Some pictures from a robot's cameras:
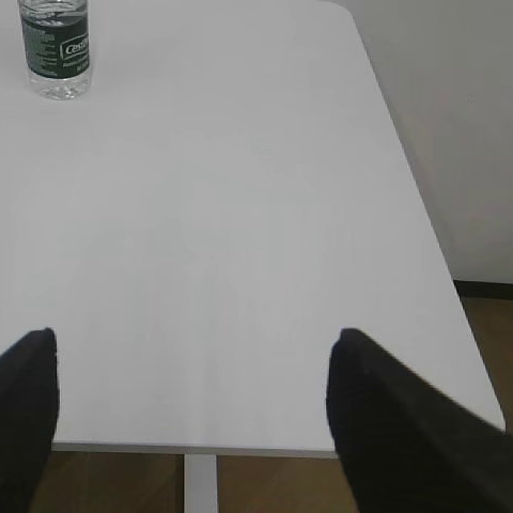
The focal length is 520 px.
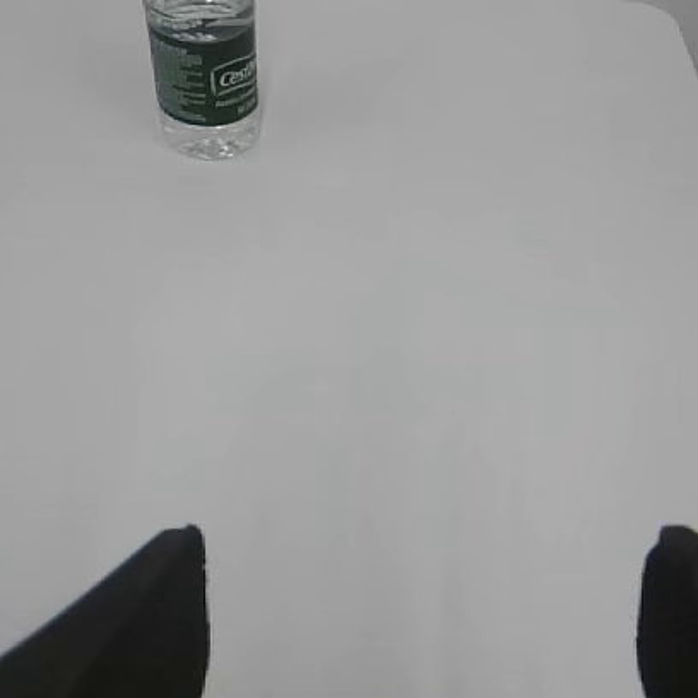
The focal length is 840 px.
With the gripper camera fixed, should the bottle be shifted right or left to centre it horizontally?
Right.
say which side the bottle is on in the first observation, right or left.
Left.
